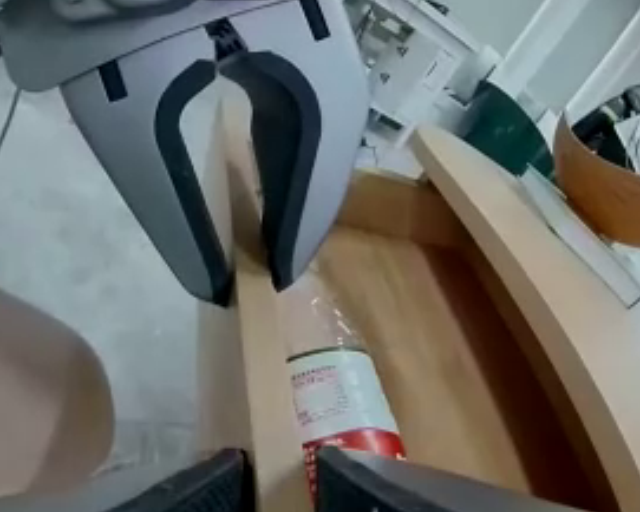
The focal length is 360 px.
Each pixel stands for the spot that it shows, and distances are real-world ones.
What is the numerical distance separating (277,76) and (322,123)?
0.073 feet

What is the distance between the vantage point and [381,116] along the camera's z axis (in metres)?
2.32

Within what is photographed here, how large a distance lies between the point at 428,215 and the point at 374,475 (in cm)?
31.0

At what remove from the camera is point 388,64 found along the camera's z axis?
1.97 m

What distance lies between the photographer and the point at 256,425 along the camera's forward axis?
11.2 cm

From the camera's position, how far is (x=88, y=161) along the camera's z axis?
2.373 feet

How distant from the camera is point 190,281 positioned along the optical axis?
13.2 cm

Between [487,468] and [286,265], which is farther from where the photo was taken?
[487,468]

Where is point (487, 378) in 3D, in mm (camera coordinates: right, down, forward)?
(133, 94, 261)

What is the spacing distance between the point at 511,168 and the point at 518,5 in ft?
4.42

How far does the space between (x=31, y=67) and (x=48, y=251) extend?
60.0cm

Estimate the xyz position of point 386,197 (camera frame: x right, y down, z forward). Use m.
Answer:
(0.064, -0.057, 0.344)

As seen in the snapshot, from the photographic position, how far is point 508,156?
2.42 meters

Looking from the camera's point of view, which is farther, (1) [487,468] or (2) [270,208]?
(1) [487,468]

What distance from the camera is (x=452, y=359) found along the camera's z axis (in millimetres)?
262

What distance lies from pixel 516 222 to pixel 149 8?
298mm

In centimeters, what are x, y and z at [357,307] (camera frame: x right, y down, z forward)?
(2.9, 4.0, 27.2)

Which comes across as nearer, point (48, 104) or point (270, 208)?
point (270, 208)

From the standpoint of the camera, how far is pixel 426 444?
0.652 feet

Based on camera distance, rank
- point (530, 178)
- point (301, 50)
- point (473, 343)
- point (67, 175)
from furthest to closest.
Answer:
point (67, 175)
point (530, 178)
point (473, 343)
point (301, 50)

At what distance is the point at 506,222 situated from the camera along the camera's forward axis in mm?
266

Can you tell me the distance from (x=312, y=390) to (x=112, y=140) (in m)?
0.12

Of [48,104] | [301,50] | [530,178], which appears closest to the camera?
[301,50]
